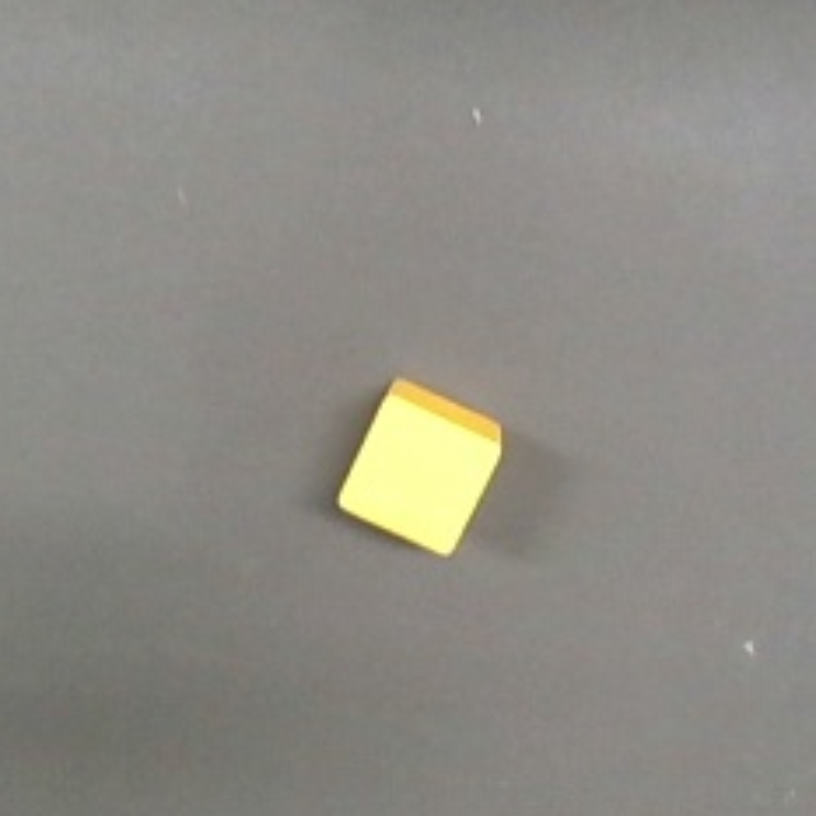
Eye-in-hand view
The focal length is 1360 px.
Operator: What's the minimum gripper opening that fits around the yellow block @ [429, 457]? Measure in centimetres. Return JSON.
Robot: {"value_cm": 5.1}
